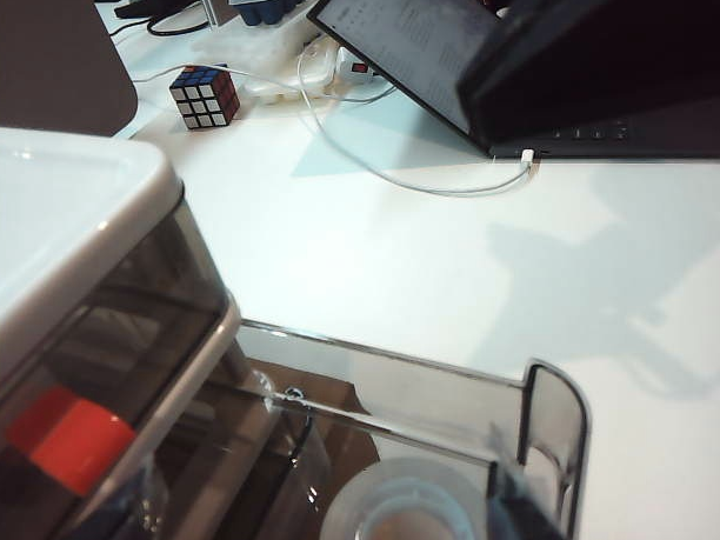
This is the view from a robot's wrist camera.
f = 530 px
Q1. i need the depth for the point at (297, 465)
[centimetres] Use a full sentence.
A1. The camera is separated from the point at (297, 465) by 20.5 centimetres.

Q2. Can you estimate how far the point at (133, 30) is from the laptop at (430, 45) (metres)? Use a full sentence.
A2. In the real scene, the laptop at (430, 45) and the point at (133, 30) are separated by 0.708 metres, point to point.

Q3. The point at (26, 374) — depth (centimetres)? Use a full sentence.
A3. The distance from the camera to the point at (26, 374) is 11.4 centimetres.

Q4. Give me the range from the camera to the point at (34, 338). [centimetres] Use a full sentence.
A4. The camera is separated from the point at (34, 338) by 11.1 centimetres.

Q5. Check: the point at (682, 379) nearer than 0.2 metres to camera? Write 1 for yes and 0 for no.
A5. 0

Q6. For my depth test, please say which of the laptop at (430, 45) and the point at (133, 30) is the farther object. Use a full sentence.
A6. Between the point at (133, 30) and the laptop at (430, 45), the one that lies farther from the camera is the point at (133, 30).

